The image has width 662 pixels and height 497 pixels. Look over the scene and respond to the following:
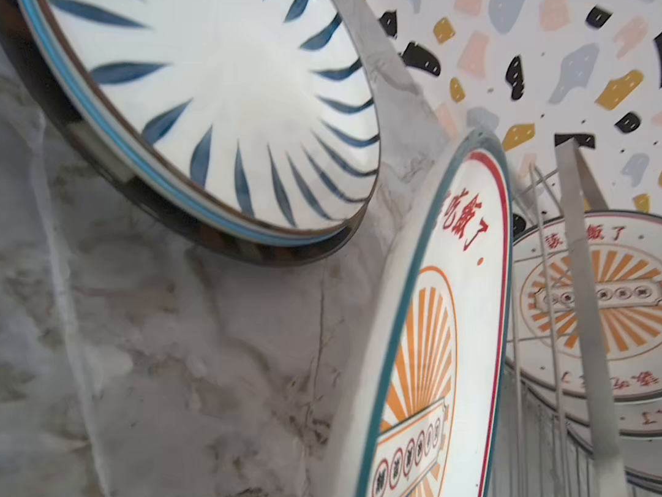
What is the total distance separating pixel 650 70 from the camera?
46.0 cm

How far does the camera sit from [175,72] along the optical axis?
0.197m

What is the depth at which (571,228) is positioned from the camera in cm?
32.7

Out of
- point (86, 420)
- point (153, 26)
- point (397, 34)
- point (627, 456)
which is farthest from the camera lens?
point (397, 34)

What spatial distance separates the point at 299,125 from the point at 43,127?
12.8cm

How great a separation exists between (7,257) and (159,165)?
62 mm

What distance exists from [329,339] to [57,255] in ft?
0.488

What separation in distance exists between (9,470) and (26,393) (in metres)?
0.023

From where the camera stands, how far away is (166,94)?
7.37 inches

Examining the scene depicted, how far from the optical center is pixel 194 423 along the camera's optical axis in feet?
0.553

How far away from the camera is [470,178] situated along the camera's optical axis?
0.146 m

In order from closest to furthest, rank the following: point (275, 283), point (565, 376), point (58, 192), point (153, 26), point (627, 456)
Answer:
point (58, 192) < point (153, 26) < point (275, 283) < point (565, 376) < point (627, 456)

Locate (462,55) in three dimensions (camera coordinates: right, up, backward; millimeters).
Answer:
(145, 197, -503)

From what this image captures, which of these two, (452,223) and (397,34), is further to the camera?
(397,34)

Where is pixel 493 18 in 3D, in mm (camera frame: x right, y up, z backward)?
(168, 219, -475)

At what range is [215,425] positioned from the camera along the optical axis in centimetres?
17.5

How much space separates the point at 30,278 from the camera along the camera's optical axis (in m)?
0.146

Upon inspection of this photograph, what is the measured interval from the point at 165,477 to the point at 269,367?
71 millimetres

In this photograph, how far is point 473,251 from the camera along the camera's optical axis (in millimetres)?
181

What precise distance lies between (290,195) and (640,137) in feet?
1.527

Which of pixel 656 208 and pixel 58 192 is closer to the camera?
pixel 58 192

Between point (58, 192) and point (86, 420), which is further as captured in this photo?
point (58, 192)

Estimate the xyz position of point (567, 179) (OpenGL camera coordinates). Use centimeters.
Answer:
(19.6, 5.0, -36.2)
